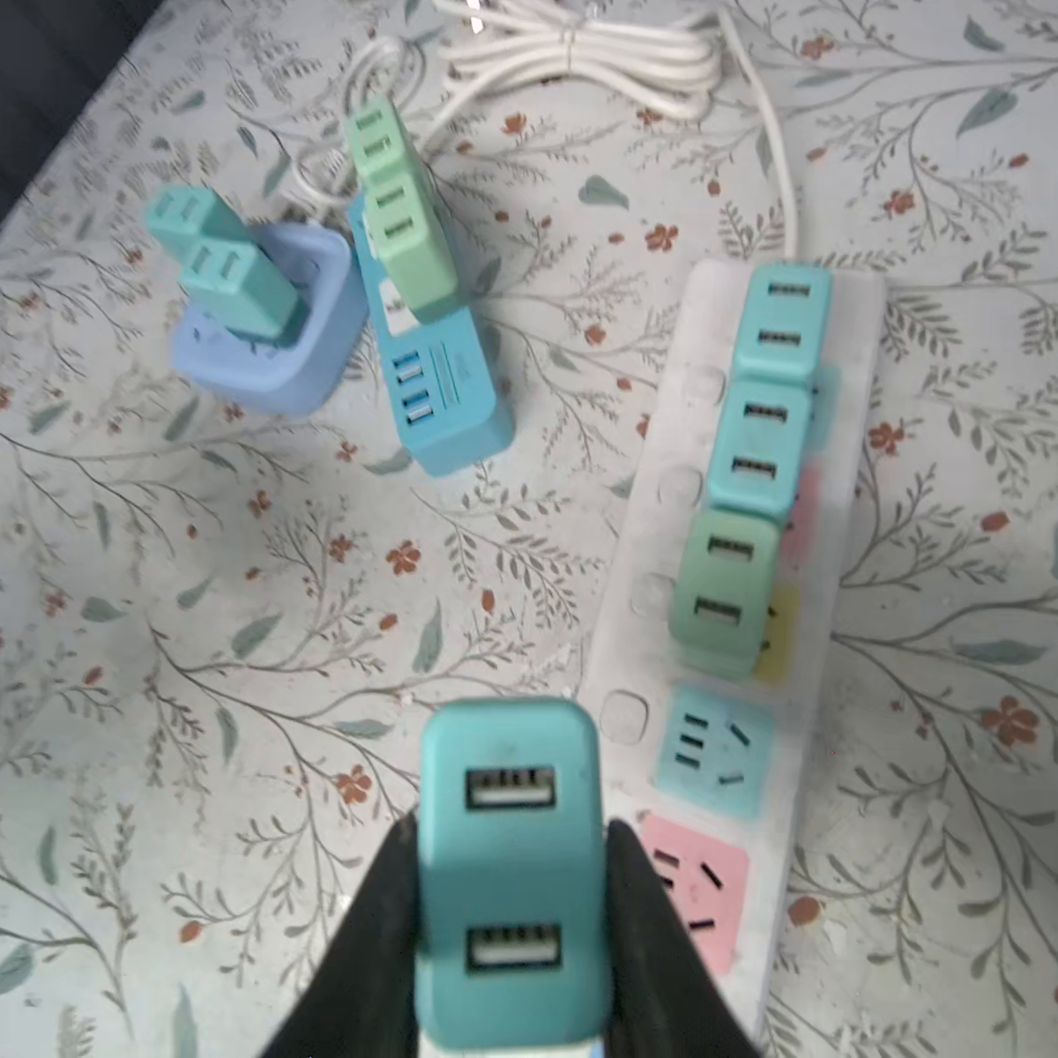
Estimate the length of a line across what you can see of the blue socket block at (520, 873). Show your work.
Physical size ~ 2.5 cm
Opposite edges: (420, 877), (605, 870)
Size in the image = sqrt((605 - 420)**2 + (877 - 870)**2) = 185 px
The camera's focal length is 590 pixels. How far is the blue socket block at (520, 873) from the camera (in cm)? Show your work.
Depth = focal length * physical size / size in the image = 590 * 2.5 / 185 = 8.0 cm
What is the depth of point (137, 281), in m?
0.405
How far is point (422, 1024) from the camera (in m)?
0.076
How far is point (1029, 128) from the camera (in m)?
0.271
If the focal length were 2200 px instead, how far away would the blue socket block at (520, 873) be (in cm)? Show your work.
Depth = focal length * physical size / size in the image = 2200 * 2.5 / 185 = 29.7 cm
